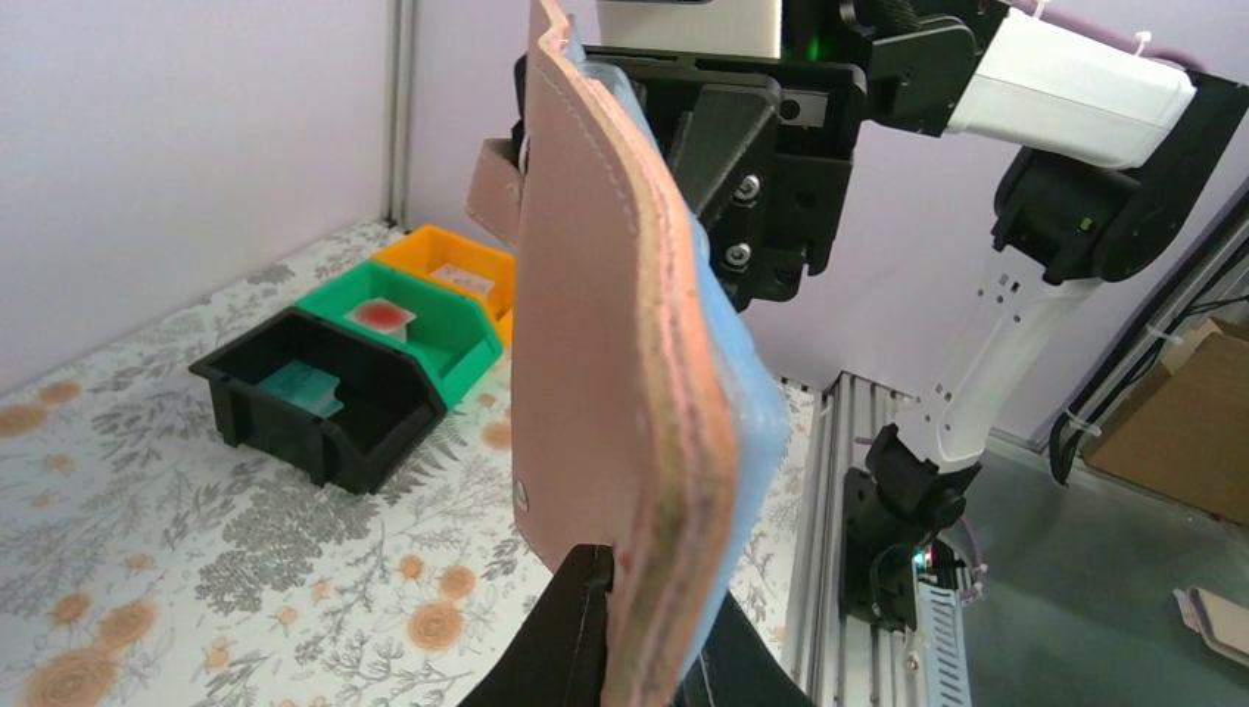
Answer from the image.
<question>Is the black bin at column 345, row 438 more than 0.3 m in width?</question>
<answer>no</answer>
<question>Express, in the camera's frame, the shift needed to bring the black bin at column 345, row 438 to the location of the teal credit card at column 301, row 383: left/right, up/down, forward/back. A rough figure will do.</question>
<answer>left 0.09 m, up 0.04 m, forward 0.10 m</answer>
